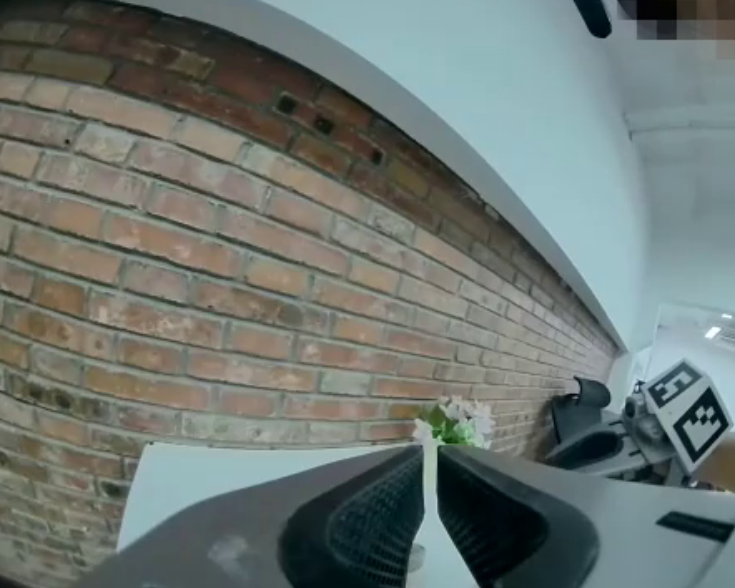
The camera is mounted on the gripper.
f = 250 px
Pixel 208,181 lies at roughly 0.38 metres from the camera.
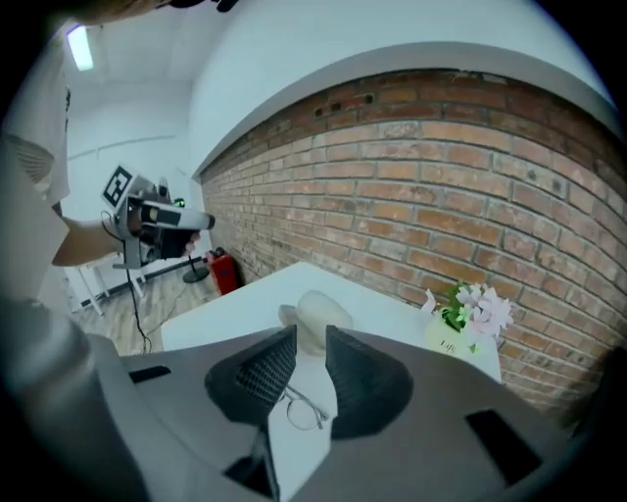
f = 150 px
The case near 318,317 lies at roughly 0.36 metres from the camera.
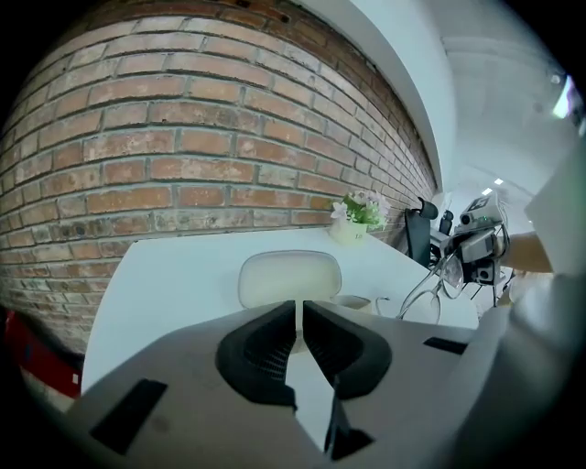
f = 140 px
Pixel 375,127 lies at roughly 0.45 metres from the camera.
